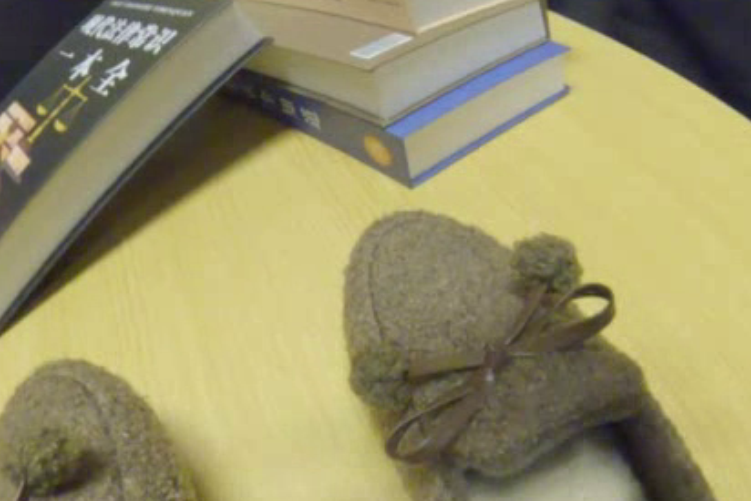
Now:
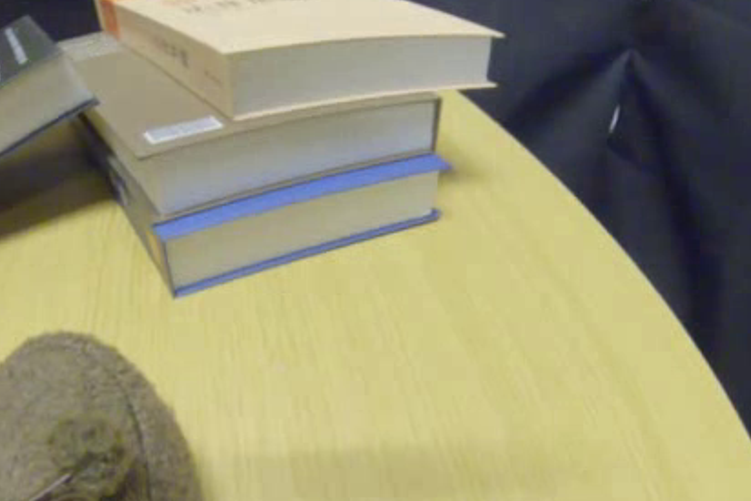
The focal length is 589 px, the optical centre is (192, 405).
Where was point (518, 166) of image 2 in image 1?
[592, 41]
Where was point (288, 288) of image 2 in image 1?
[503, 165]
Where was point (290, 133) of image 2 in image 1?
[457, 39]
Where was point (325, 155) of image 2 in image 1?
[483, 53]
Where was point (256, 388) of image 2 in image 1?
hidden
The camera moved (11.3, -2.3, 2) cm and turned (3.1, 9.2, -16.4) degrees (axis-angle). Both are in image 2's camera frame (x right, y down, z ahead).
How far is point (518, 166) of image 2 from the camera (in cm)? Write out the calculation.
In image 1: (592, 41)
Lens distortion: too large to triangulate
Depth ≈ 34.6 cm
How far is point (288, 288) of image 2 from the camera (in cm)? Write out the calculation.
In image 1: (503, 165)
Lens distortion: too large to triangulate
Depth ≈ 27.6 cm
